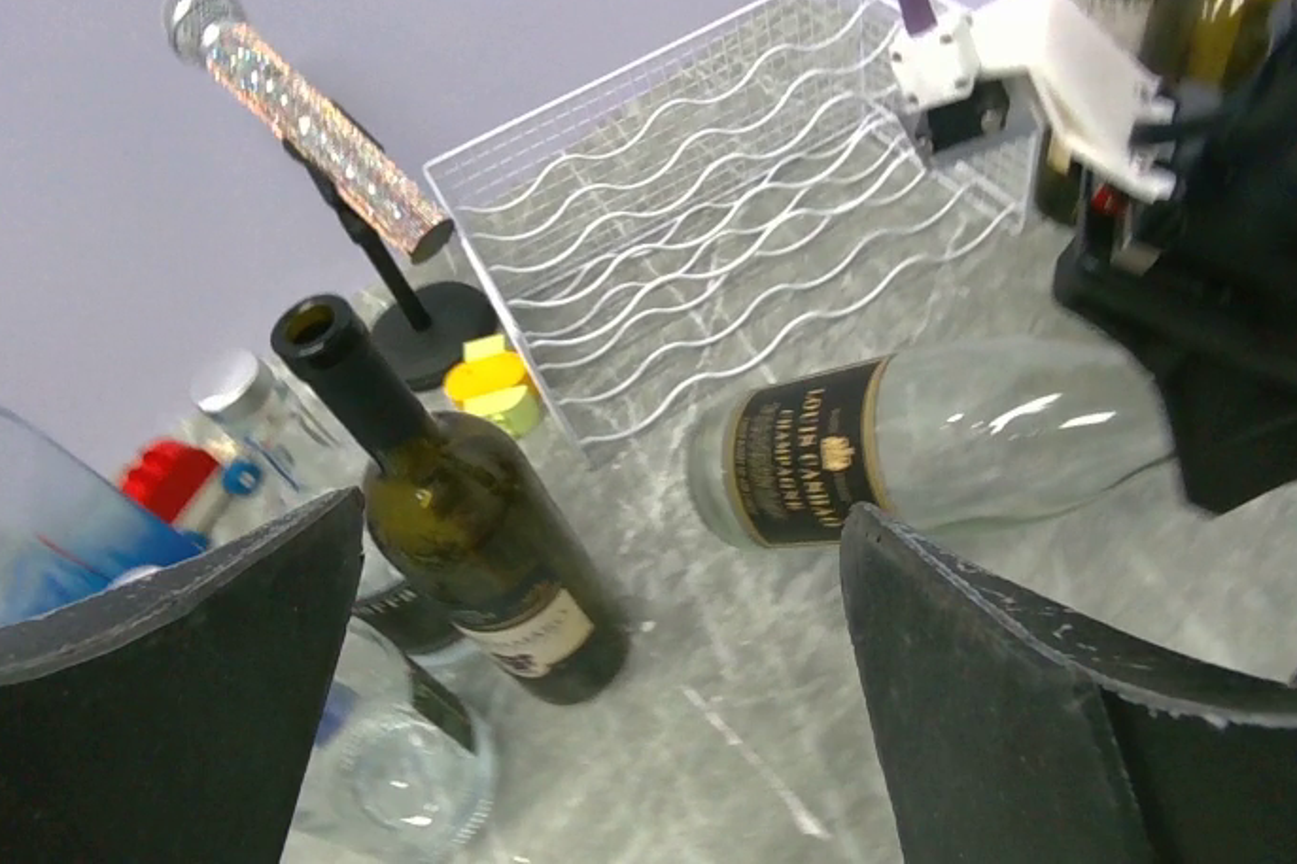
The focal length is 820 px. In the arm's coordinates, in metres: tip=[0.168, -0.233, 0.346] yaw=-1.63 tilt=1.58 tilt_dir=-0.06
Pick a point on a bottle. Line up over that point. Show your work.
Bottle: pixel (895, 439)
Spot straight below the gripper: below the image
Gap right in the image ≈ 0.080 m
Gap up in the image ≈ 0.116 m
Image right, in the arm's axes = (cos(yaw), sin(yaw)) = (cos(-1.63), sin(-1.63)) = (-0.059, -0.998)
Image up, in the arm's axes = (-sin(yaw), cos(yaw)) = (0.998, -0.059)
Move = gap right × image right + gap up × image up = 0.080 × (-0.059, -0.998) + 0.116 × (0.998, -0.059) = (0.111, -0.087) m
New position = tip + move = (0.168, -0.233) + (0.111, -0.087) = (0.279, -0.320) m
Distance to move = √(0.111² + (-0.087)²) = 0.141 m
Lined up to begin with (within 0.02 m)? 0.141 ≥ 0.02, so no
